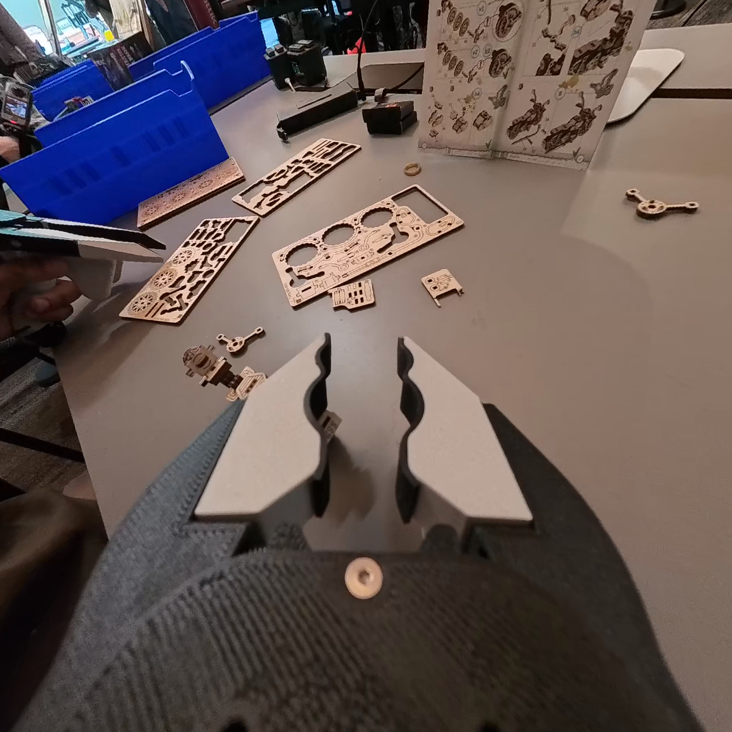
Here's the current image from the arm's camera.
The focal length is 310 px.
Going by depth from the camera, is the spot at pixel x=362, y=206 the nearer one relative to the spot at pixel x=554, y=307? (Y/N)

N

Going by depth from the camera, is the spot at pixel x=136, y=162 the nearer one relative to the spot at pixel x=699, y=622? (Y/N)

N

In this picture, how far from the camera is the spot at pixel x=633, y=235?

0.214m

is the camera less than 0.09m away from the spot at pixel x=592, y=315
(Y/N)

N

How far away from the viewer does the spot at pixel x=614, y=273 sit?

0.202m

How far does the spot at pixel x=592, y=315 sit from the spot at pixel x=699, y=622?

0.147m

